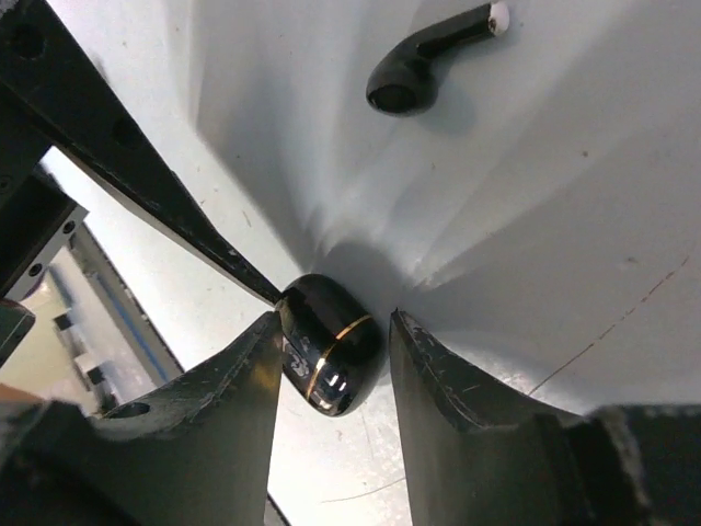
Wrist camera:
Need to know the nearer one: the black charging case at pixel x=328, y=345 or the spot at pixel x=46, y=496. Answer in a sentence. -> That would be the spot at pixel x=46, y=496.
Under 3.1 centimeters from the camera, the spot at pixel x=123, y=472? True or false? -> False.
the depth at the spot at pixel x=119, y=369? Answer in a sentence. -> It's 65.8 centimeters away.
Please identify which of the spot at pixel x=83, y=368 and the spot at pixel x=692, y=44 is nearest the camera. Tell me briefly. -> The spot at pixel x=692, y=44, by the look of it.
distance from camera to the spot at pixel x=648, y=78? Tell me briefly. -> Somewhere near 7.6 centimeters.
I'm wondering how far the black charging case at pixel x=328, y=345 is from the spot at pixel x=123, y=472. Tell me briefly. -> approx 10.0 centimeters
Now find how far the spot at pixel x=83, y=368 is from the spot at pixel x=46, y=496. Tell me briefly. -> Close to 98.4 centimeters.
I need to know if the spot at pixel x=289, y=128 is closer than 30 centimeters to the camera. True or false? -> True.
